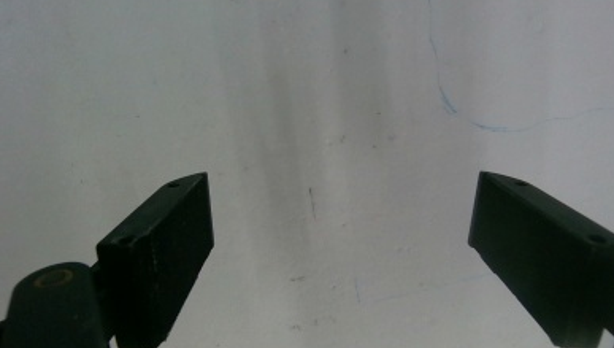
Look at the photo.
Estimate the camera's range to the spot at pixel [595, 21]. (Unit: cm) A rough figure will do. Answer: 15 cm or so.
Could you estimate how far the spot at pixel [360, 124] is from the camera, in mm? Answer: Roughly 150 mm.
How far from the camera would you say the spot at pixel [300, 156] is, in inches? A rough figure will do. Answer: About 6 in from the camera.
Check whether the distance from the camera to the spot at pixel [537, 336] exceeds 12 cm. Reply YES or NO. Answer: YES
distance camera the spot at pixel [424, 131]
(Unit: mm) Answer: It's 152 mm away.
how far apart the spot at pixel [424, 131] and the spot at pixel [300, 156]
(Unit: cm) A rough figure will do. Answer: Roughly 6 cm in a straight line.
